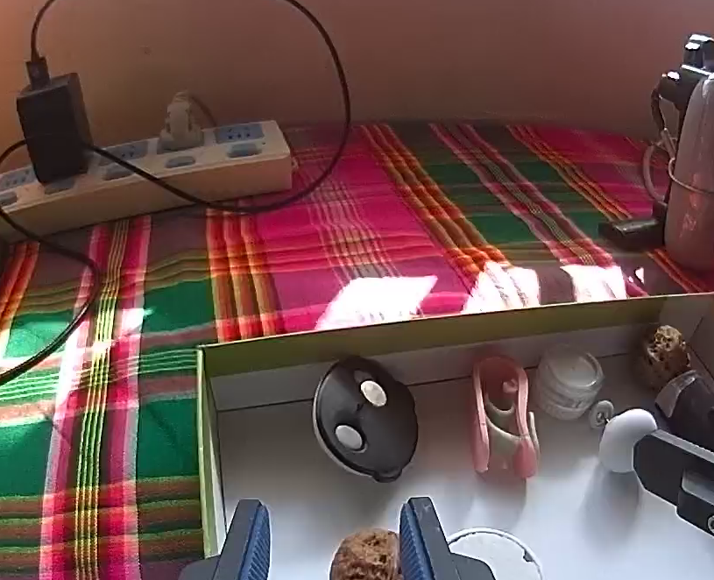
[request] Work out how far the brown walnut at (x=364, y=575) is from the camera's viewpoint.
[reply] around 5.1 inches
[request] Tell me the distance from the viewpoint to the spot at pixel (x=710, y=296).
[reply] around 8.9 inches
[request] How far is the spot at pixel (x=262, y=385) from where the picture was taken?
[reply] around 7.6 inches
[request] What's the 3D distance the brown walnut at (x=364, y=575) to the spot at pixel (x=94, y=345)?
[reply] around 6.7 inches
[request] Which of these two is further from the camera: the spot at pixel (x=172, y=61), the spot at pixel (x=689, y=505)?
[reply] the spot at pixel (x=172, y=61)
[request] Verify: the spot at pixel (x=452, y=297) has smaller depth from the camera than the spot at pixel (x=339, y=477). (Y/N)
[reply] N
